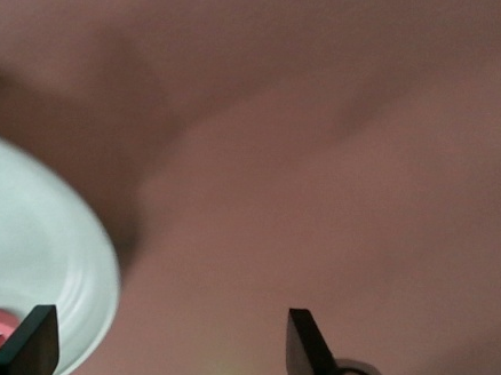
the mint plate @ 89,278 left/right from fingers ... Left: 4.6 centimeters.
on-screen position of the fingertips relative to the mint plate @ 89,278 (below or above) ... Below.
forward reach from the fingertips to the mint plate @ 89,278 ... 5.8 centimeters.
